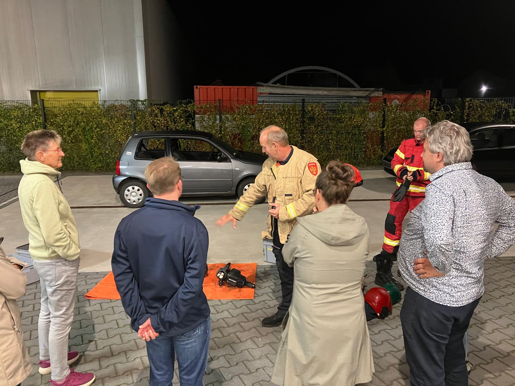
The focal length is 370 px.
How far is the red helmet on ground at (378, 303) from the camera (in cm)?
376.6
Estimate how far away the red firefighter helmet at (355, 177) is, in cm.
316.4
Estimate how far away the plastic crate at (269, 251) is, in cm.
507.0
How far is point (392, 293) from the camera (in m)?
4.10
